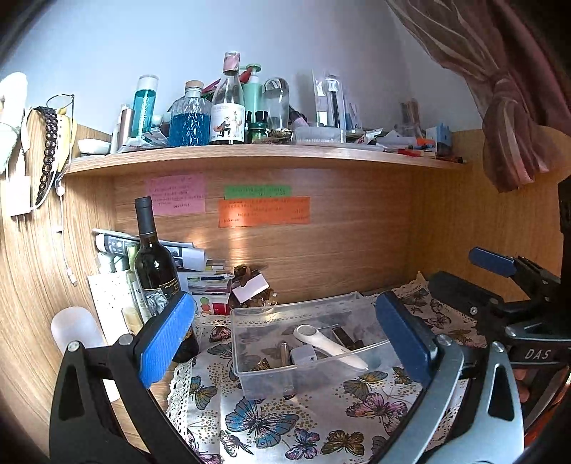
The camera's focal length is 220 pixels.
[request] camera to the small white cap at (303,356) distance pls
(Unit: millimeters) A rough figure will do. Reply in plain English.
[reply] 303 mm, roughly.
[request] distance from camera to the crowded shelf at (250,157) (millimeters)? A rough figure will do. Reply in plain English.
[reply] Its depth is about 264 mm.
[request] Which of these is closer to the viewer: the surface at (255,399) or the metal pin at (284,352)? Reply in plain English.
[reply] Pretty sure it's the surface at (255,399).
[request] I'm trying to tell which is farther from the camera, the surface at (238,341) or the dark wine bottle at (152,261). Reply in plain English.
[reply] The surface at (238,341).
[request] What is the distance between the surface at (238,341) and the small white cap at (303,356), measured point to point (millimeters)? A rough figure will do. Reply in plain English.
[reply] Estimated: 140 mm.
[request] Tell me how far into the scene the surface at (99,226) sits, measured from the camera. (Unit: millimeters) A rough figure will do. Reply in plain English.
[reply] It's 327 mm away.
[request] How far into the scene is the surface at (249,288), counting from the camera (millimeters)? A rough figure will do. Reply in plain English.
[reply] Roughly 436 mm.
[request] Compute the depth of the surface at (280,165) in camera coordinates. (Unit: millimeters) A rough figure will do. Reply in plain English.
[reply] The camera is 398 mm from the surface at (280,165).
